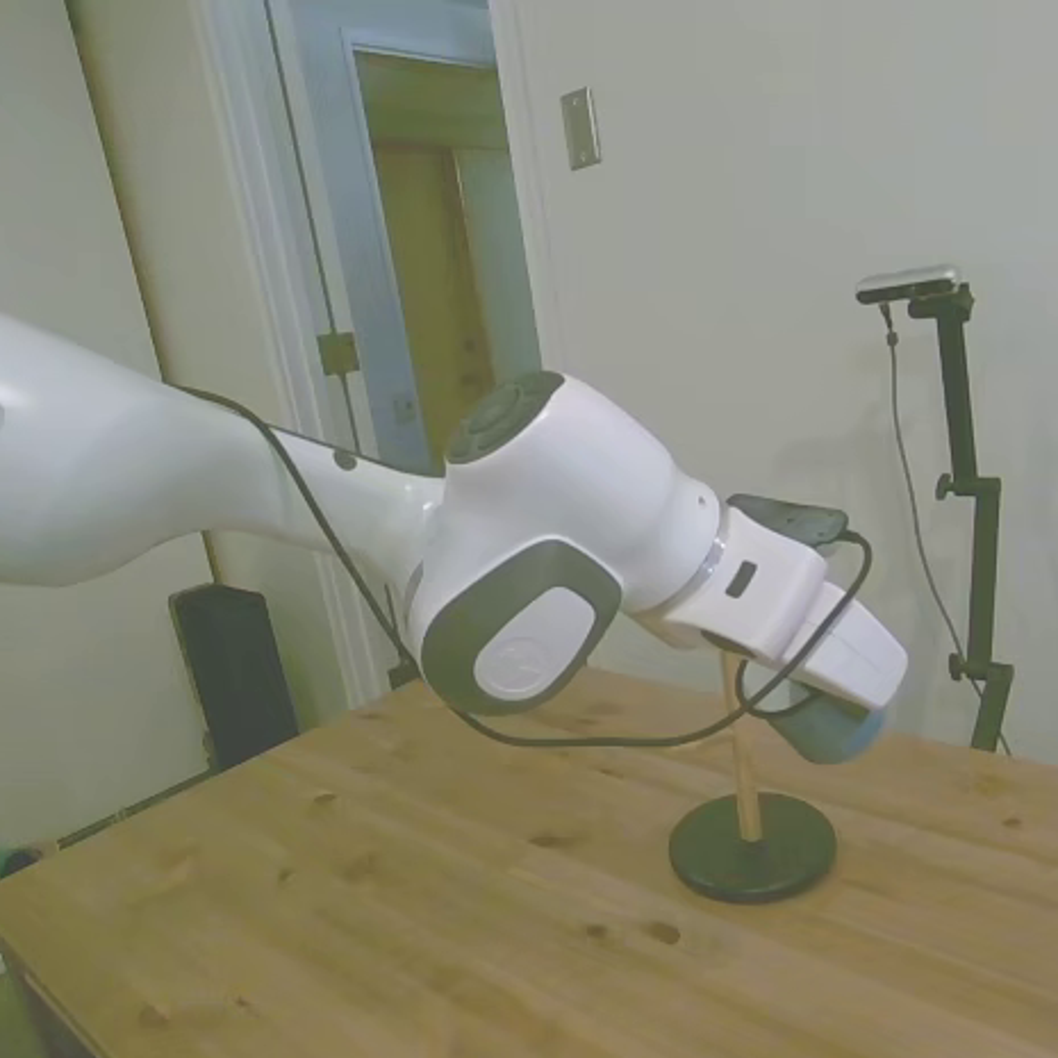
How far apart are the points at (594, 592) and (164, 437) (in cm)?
20.9
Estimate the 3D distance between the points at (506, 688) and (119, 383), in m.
0.225
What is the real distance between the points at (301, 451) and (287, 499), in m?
0.028
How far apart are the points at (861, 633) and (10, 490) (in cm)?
39.4
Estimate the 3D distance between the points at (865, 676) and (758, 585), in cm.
7.8
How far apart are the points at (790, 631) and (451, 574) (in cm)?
17.7
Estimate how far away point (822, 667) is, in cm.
47.3
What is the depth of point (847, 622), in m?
0.478
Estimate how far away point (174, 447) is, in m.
0.396
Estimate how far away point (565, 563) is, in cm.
44.6
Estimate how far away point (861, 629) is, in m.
0.481
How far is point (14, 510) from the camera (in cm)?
34.6
